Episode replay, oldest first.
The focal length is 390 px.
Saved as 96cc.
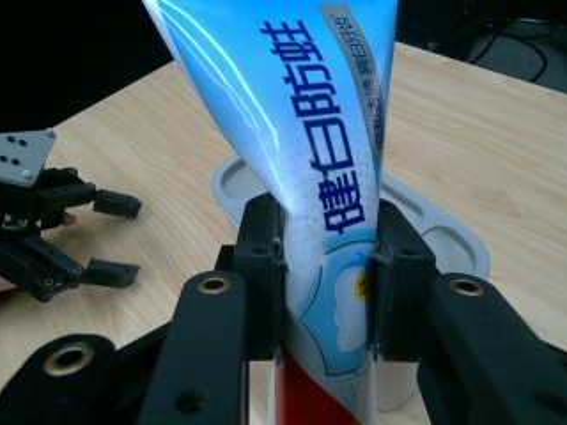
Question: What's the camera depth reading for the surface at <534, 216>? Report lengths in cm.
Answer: 30.3

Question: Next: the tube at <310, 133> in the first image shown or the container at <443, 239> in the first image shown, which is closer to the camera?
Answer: tube

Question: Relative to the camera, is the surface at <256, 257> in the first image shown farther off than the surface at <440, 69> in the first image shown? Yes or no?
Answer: No

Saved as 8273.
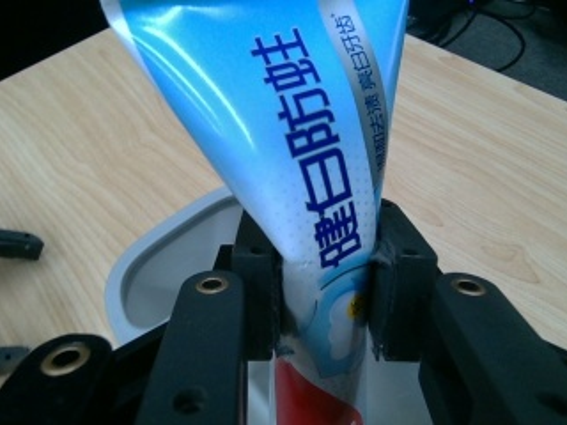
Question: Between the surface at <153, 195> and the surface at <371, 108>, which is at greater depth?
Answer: surface at <153, 195>

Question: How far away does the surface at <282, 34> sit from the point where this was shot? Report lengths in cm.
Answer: 7.3

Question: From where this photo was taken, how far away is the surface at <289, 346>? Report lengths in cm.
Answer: 8.8

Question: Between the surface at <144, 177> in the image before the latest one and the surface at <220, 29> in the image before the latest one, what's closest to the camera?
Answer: surface at <220, 29> in the image before the latest one

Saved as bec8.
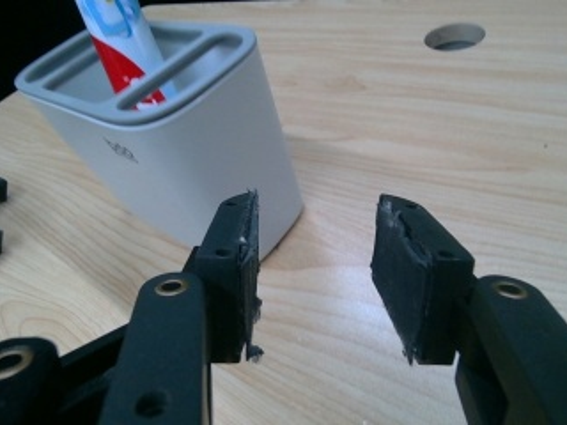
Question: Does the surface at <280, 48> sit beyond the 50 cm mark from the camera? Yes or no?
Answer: No

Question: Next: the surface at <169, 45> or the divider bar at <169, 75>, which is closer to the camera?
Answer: divider bar at <169, 75>

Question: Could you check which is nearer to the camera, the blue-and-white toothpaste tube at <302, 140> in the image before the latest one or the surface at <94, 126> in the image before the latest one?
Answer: blue-and-white toothpaste tube at <302, 140> in the image before the latest one

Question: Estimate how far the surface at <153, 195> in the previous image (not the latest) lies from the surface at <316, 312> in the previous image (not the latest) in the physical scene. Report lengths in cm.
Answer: 24.5

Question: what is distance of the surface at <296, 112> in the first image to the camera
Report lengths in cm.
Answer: 8.0

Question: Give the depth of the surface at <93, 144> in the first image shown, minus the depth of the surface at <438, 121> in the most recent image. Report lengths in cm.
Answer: 19.8

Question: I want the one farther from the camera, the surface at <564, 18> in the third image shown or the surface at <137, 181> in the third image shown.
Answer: surface at <564, 18> in the third image shown

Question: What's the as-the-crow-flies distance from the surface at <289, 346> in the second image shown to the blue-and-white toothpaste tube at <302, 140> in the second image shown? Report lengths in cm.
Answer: 4.6

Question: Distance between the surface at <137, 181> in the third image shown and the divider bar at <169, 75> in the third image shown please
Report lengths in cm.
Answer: 5.7

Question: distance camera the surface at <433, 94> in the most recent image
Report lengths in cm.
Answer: 29.2

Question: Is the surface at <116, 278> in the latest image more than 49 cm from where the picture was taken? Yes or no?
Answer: No

